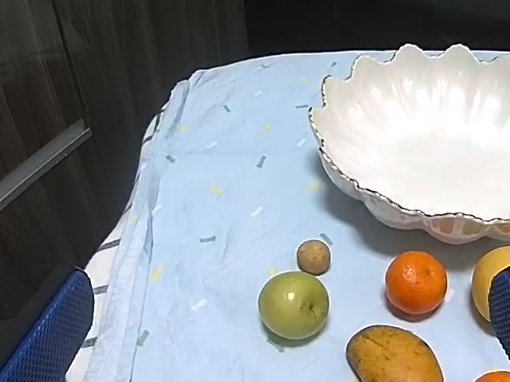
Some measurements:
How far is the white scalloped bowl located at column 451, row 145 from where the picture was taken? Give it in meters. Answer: 0.489 meters or so.
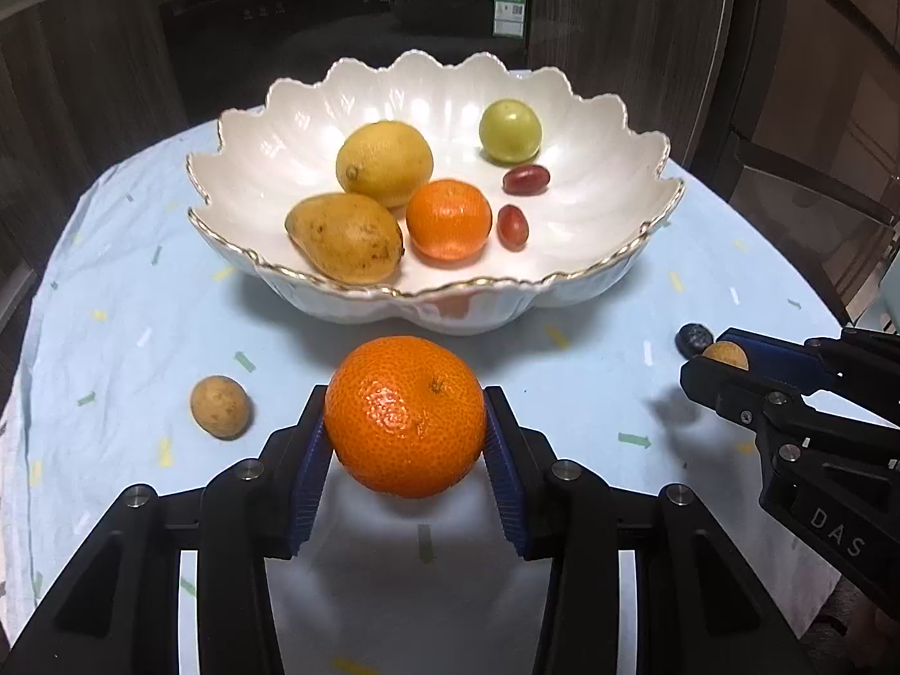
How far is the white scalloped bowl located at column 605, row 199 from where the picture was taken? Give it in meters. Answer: 0.219 meters or so.
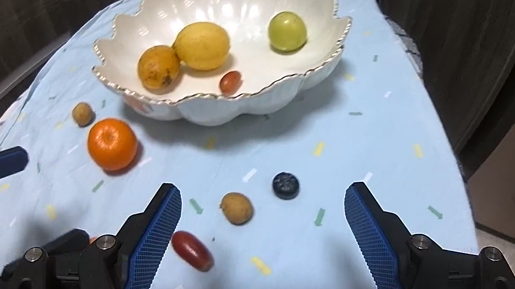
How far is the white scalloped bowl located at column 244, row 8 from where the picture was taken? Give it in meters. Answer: 0.379 meters or so.
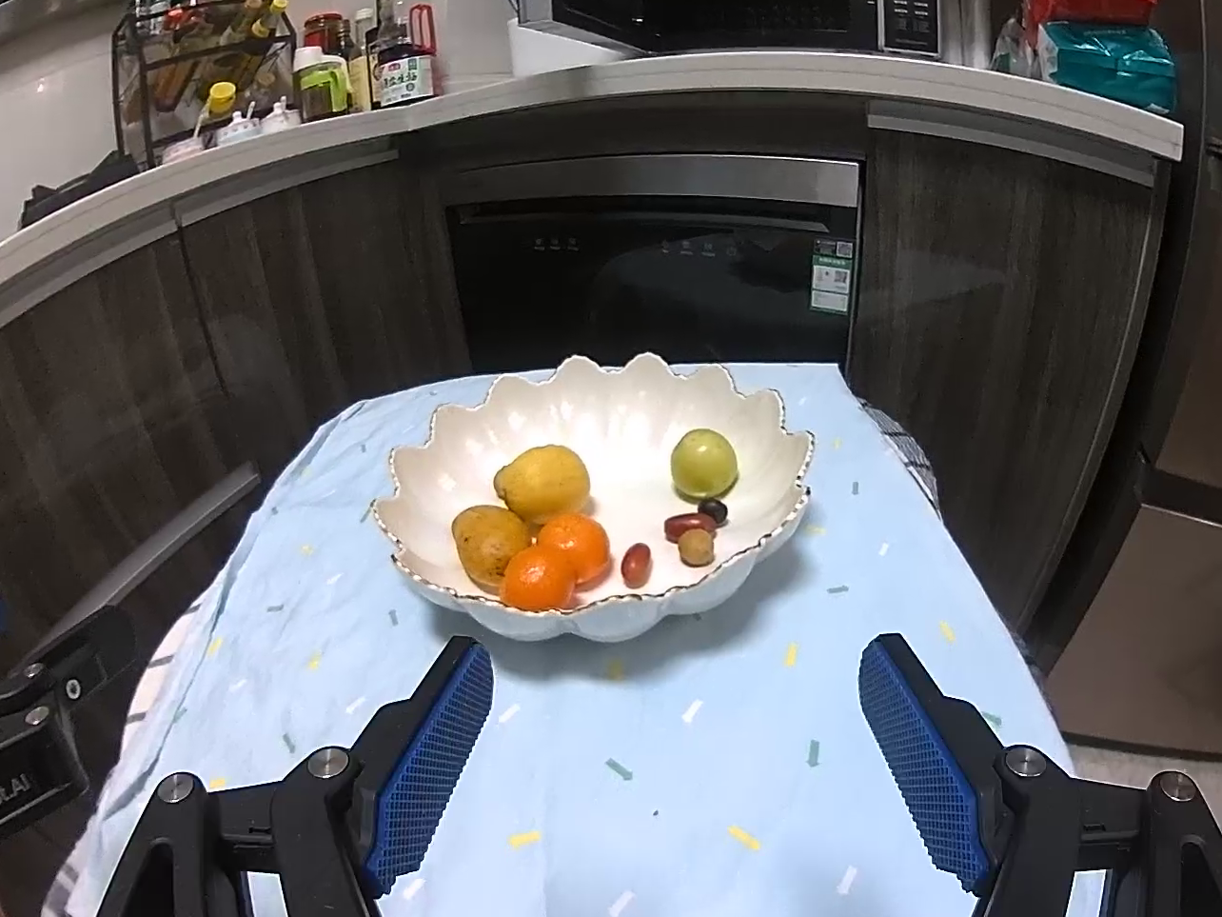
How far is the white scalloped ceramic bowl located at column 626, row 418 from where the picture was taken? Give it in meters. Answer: 0.477 meters or so.
